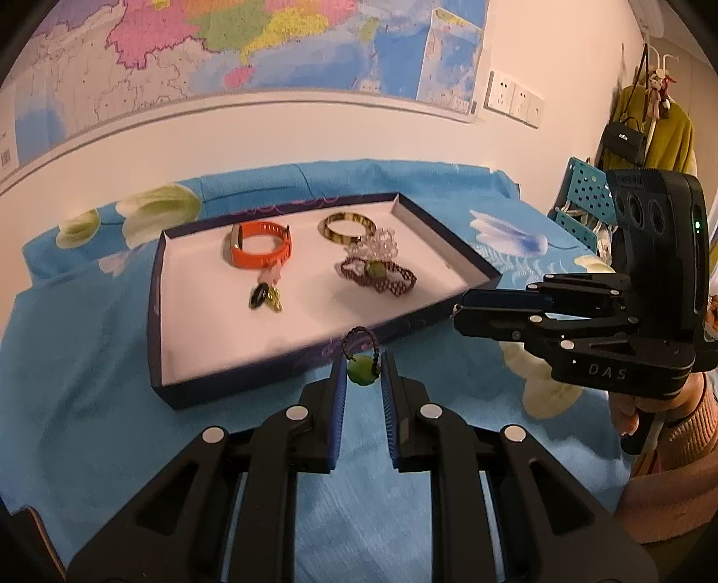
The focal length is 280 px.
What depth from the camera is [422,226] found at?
12.96 inches

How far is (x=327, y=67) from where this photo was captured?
0.916 feet

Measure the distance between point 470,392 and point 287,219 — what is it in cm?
25.2

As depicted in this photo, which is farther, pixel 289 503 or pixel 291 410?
pixel 291 410

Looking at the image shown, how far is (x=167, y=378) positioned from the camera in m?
0.142

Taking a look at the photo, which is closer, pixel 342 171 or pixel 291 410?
pixel 291 410

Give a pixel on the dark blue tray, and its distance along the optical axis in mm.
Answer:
(251, 381), 155 mm

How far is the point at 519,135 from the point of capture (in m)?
0.522

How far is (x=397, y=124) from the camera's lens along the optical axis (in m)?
0.390

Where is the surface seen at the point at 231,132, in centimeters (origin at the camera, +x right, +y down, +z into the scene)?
(-16.7, -20.2, 28.6)

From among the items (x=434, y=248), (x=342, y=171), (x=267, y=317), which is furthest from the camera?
(x=342, y=171)

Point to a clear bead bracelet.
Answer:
[382, 245]

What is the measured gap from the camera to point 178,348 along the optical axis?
169 mm

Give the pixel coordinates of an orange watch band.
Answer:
(260, 249)

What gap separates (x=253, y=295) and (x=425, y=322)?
0.139 meters

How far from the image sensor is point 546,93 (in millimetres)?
459

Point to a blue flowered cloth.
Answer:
(90,404)

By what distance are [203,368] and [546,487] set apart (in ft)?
0.645

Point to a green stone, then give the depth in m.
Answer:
(377, 274), 0.254 m

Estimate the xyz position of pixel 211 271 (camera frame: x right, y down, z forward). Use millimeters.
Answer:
(-143, -17, 234)

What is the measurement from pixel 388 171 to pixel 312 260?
0.790ft

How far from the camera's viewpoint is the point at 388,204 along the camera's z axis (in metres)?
0.357

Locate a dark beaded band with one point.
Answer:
(361, 361)
